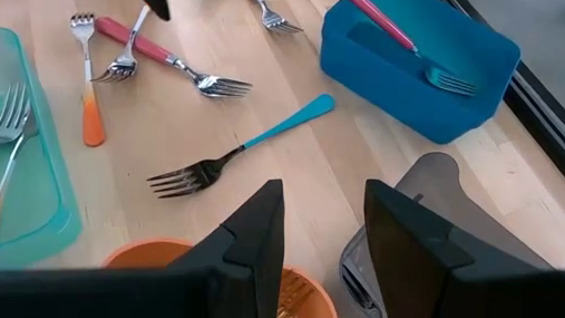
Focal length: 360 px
### In the actual world, the spot at (548, 129) is how far from the spot at (194, 7)?
[1] 202mm [2] 425mm [3] 616mm [4] 293mm
2

### What is the distance between the spot at (179, 223) and the spot at (167, 219), measured point to point?
[1] 22mm [2] 11mm
2

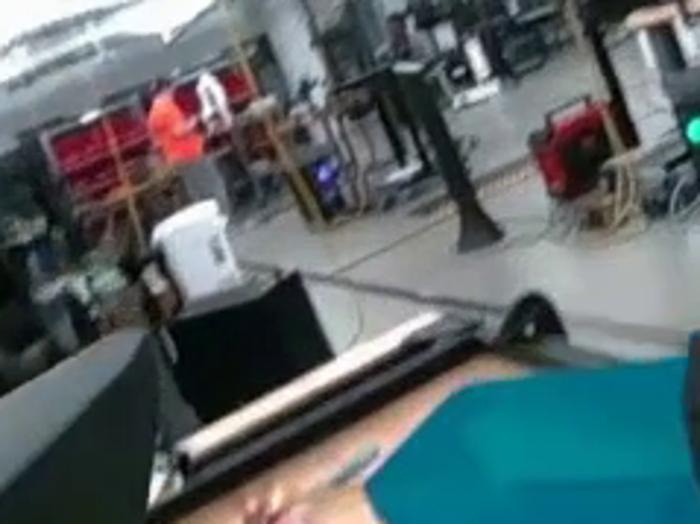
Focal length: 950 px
### In the actual world, the spot at (92, 338) is how far from the spot at (203, 13)?
[1] 7004mm [2] 4758mm
2

### What is the distance between the spot at (408, 221) and the spot at (306, 4), measured point to point?
[1] 3618mm [2] 1327mm [3] 2191mm [4] 803mm
2

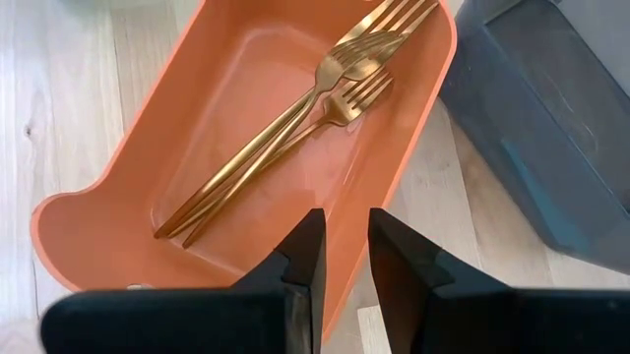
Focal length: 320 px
### In the actual world, the spot at (83, 82) is how far from the spot at (547, 96)?
[1] 543mm [2] 345mm [3] 220mm
2

### What is the distance between the spot at (299, 79) and the spot at (487, 122), measured point to point?
[1] 16mm [2] 131mm [3] 65mm [4] 32mm
2

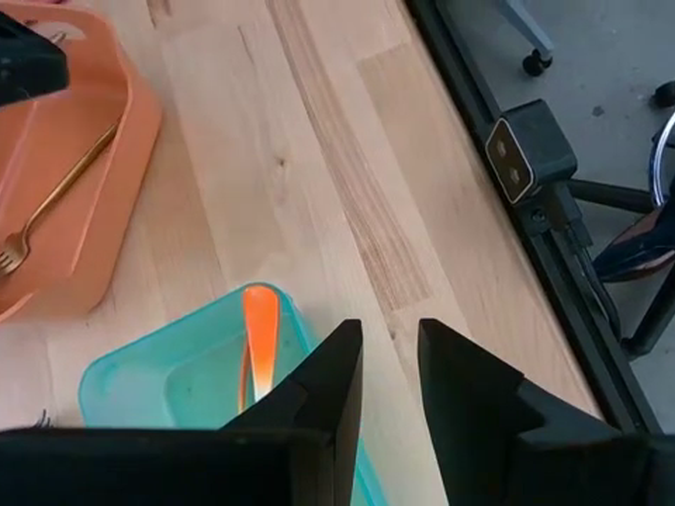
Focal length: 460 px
### In the actual world, the spot at (471, 222) is how far from the spot at (197, 406)?
[1] 216mm [2] 340mm
1

### What is the distance between the spot at (273, 399) and the spot at (194, 374), measured point to point?
[1] 142mm [2] 872mm [3] 260mm [4] 476mm
3

